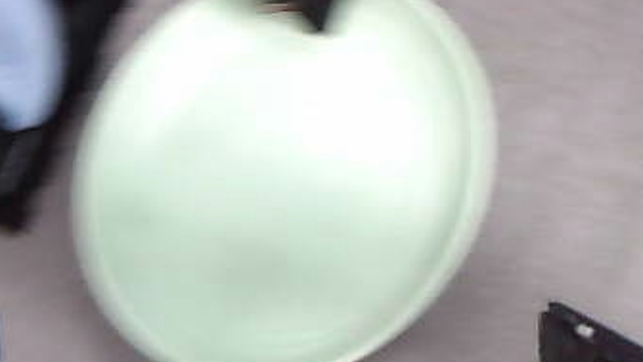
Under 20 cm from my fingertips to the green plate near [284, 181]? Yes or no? No
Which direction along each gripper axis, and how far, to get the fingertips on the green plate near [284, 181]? 0.7 cm to the right, 8.2 cm down, 27.1 cm forward
